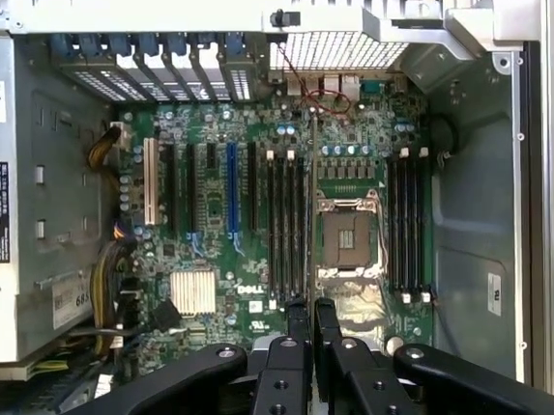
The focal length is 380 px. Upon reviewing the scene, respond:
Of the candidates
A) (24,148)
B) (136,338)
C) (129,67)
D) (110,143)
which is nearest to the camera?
(24,148)

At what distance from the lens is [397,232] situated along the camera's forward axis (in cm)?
39.4

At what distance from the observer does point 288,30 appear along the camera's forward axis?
244mm

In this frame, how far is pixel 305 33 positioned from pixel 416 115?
199 mm

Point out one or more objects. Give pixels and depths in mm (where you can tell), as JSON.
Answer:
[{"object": "CPU socket", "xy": [345, 240], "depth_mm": 393}, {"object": "ram", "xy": [312, 211]}, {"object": "green motherboard", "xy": [213, 250], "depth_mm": 391}]

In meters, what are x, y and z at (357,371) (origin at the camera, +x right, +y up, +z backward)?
(0.020, -0.040, -0.093)

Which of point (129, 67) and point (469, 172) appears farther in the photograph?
point (469, 172)

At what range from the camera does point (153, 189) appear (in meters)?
0.375

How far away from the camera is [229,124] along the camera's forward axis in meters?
0.391

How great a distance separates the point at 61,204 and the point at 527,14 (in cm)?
35.9

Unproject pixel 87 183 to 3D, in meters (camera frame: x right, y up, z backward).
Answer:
(-0.168, 0.021, -0.336)

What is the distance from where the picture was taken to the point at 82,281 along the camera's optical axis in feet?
1.072

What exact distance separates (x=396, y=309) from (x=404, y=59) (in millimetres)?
246

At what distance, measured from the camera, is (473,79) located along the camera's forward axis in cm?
29.2

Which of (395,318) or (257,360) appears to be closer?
(257,360)

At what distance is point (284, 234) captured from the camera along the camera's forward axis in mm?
390

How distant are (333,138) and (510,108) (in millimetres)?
174

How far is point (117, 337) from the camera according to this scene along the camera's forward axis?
334 millimetres
